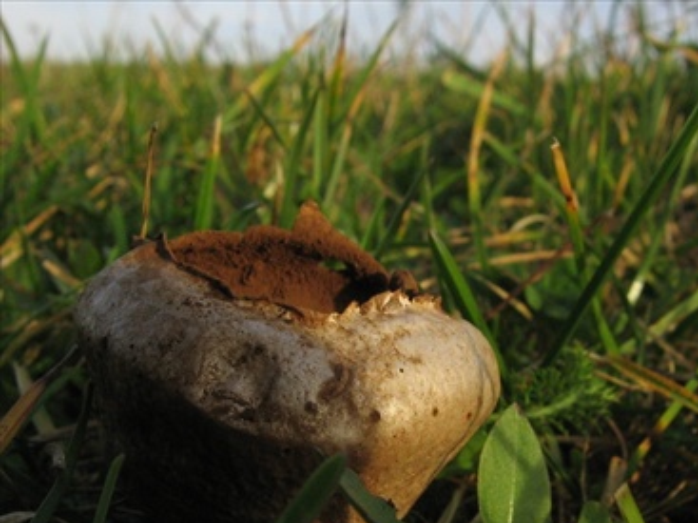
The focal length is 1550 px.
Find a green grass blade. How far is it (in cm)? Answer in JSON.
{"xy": [636, 215], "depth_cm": 27.4}
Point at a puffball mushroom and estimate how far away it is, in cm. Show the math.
Location: (276, 379)
Edge pixels: (90, 364), (497, 398)
Apparent span = sqrt((497 - 90)^2 + (398 - 364)^2) = 408 px
Actual span: about 5.8 cm
Depth = focal length * actual span / apparent span = 1550 * 5.8 / 408 = 22.0 cm
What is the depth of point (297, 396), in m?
0.21
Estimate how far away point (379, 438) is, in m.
0.22
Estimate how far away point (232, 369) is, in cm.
21.5
